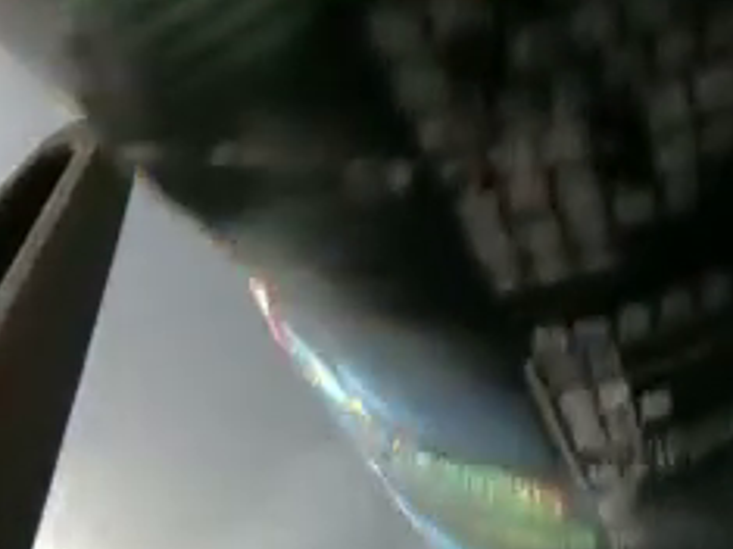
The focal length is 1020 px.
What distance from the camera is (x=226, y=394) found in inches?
8.54

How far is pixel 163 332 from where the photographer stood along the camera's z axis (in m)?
0.230

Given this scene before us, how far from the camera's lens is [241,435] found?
21.1 cm

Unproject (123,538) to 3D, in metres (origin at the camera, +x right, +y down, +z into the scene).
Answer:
(-0.046, 0.051, 0.209)

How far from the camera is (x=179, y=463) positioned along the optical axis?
0.698ft

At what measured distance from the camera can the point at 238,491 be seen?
0.205 meters

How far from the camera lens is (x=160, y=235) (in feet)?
0.802

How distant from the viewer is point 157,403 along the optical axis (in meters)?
0.222

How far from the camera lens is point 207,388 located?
219mm

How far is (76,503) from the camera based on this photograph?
0.708ft

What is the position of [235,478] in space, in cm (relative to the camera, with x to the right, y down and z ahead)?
(-2.5, 3.9, 20.7)
